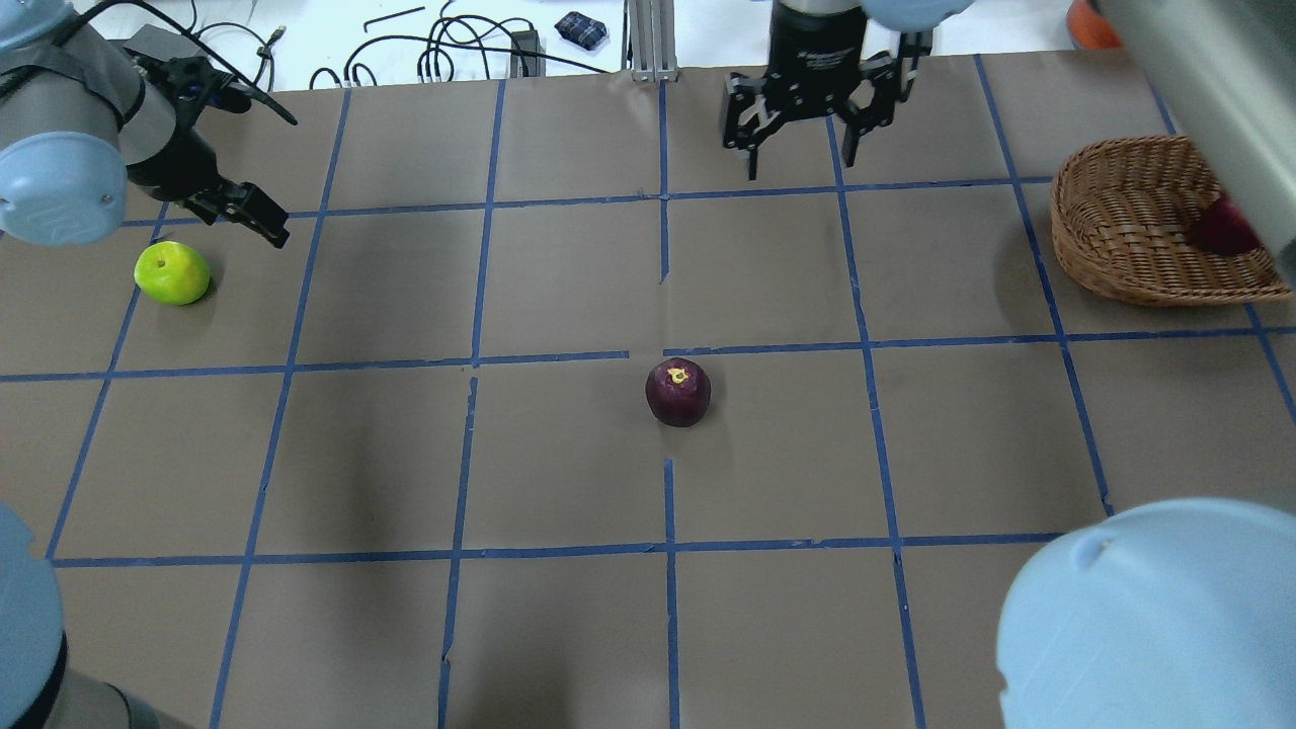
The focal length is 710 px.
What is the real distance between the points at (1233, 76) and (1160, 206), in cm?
73.0
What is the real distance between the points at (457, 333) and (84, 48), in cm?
46.7
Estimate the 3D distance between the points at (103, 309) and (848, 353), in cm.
99.2
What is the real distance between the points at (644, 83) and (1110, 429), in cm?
76.9
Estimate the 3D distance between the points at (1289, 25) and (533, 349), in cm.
74.4
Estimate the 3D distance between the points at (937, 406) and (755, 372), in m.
0.216
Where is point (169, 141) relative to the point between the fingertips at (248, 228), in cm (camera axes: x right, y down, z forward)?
2.5, -4.4, -16.4
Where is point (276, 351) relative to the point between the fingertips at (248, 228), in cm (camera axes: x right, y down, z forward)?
-3.8, 13.4, 13.2
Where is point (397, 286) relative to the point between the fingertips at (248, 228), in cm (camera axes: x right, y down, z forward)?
10.4, 4.5, 16.8
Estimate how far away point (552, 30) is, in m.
1.229
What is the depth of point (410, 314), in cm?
93.4
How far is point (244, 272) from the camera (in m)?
0.976
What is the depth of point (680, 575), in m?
0.772
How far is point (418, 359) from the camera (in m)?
0.902
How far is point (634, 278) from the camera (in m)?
0.935
